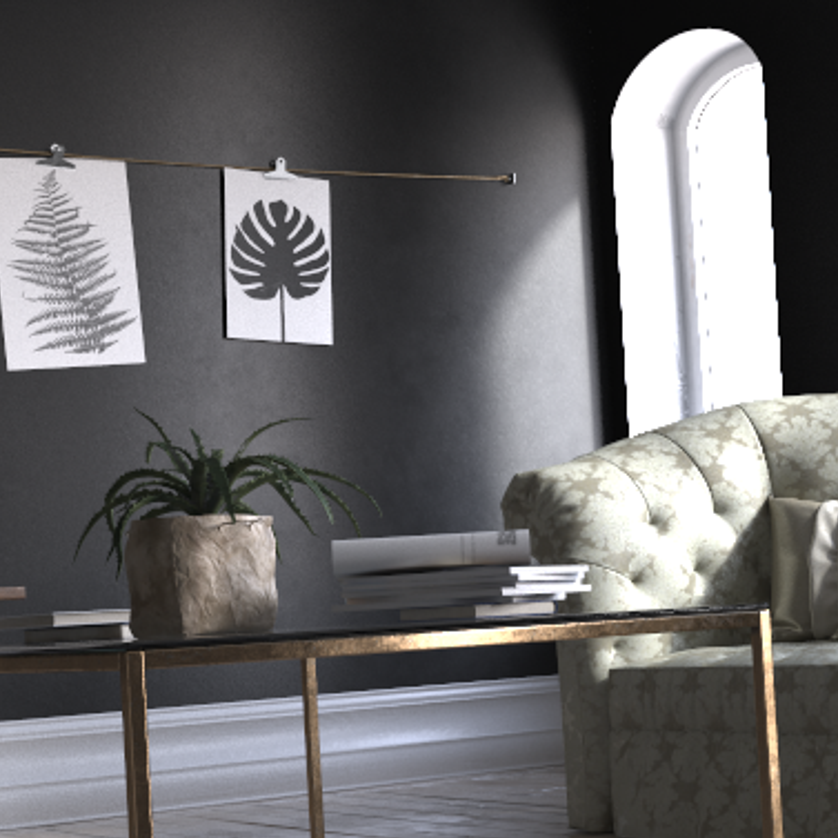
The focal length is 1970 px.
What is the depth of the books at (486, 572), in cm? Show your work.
Edge pixels: (357, 574), (587, 572)
Physical size ≈ 37.9 cm
Size in pixels = √((587 - 357)² + (574 - 572)²) = 230 px
Distance from the camera = focal length × physical size / size in pixels = 1970 × 37.9 / 230 = 324.6 cm
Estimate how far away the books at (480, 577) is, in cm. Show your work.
Edge pixels: (344, 581), (585, 577)
Physical size ≈ 39.8 cm
Size in pixels = √((585 - 344)² + (581 - 577)²) = 241 px
Distance from the camera = focal length × physical size / size in pixels = 1970 × 39.8 / 241 = 325.3 cm
